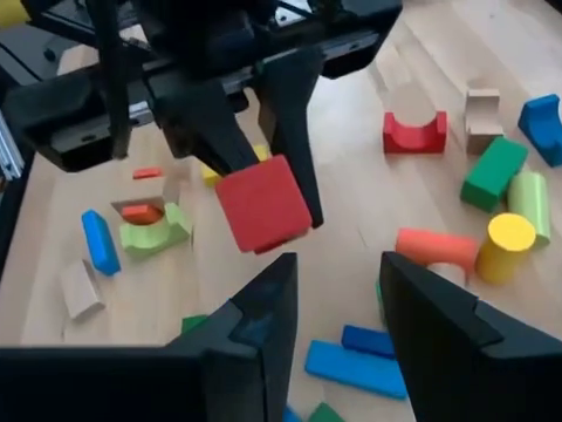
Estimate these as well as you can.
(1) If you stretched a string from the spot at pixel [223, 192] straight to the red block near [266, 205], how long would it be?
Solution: 1.8 cm.
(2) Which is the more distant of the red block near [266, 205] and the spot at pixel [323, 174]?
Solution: The spot at pixel [323, 174].
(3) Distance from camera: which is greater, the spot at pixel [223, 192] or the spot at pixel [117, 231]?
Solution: The spot at pixel [117, 231].
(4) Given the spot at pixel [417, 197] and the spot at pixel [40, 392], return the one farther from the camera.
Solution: The spot at pixel [417, 197].
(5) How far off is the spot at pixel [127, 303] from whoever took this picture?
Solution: 37.9 cm.
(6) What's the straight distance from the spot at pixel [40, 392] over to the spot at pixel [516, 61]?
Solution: 51.4 cm.
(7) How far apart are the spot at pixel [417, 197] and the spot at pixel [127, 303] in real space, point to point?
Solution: 30.0 cm.
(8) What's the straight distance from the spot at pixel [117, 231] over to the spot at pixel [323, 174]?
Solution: 23.7 cm.
